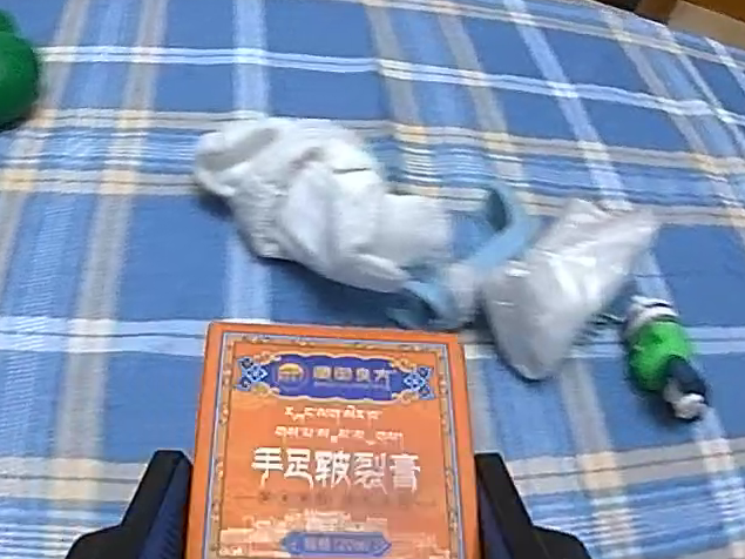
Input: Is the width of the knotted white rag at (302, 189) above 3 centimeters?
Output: Yep
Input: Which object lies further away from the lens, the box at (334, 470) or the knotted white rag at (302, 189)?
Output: The knotted white rag
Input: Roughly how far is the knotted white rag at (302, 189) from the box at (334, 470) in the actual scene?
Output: Approximately 12.4 centimeters
